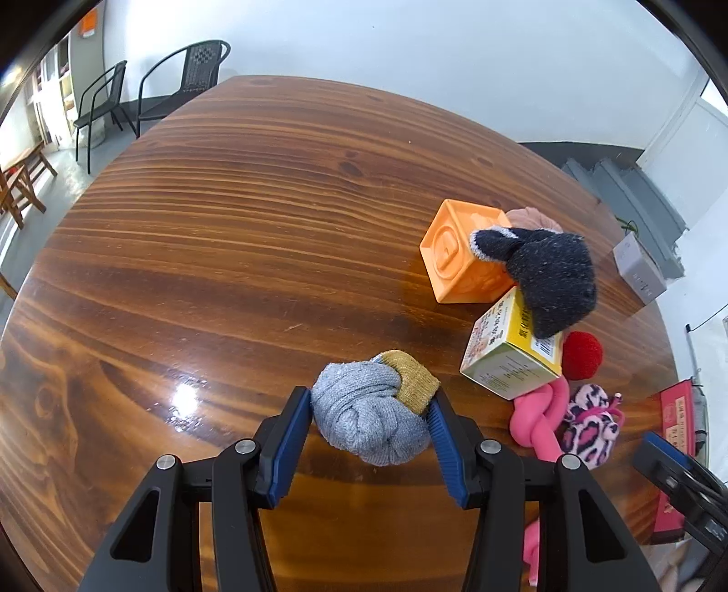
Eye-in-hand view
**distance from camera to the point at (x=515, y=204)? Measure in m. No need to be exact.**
about 0.30 metres

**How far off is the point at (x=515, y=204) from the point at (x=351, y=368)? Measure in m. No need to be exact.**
about 0.32 metres

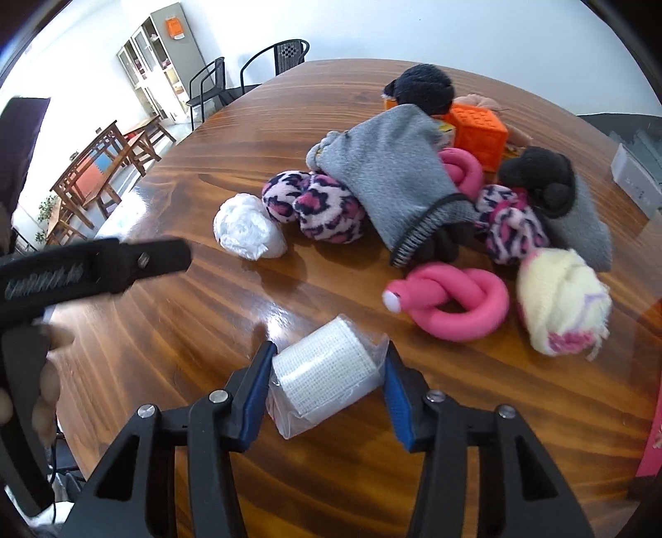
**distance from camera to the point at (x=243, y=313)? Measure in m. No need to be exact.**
about 0.17 metres

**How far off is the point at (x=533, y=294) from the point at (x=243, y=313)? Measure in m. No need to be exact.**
about 0.19 metres

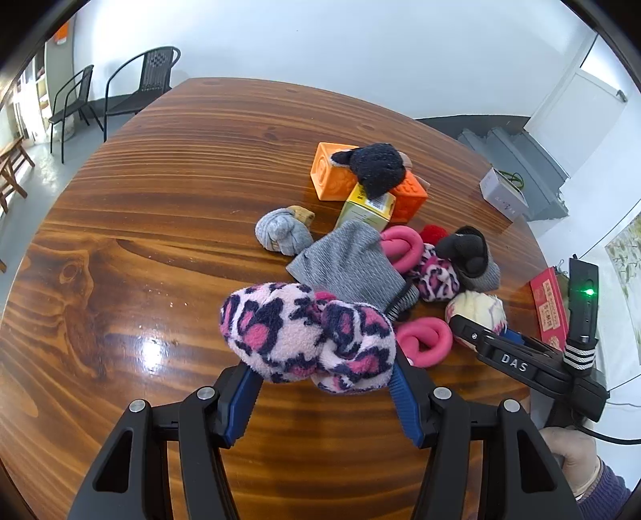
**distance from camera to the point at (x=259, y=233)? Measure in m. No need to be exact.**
about 0.22 metres

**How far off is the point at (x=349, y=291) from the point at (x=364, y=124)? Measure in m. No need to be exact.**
about 0.43 metres

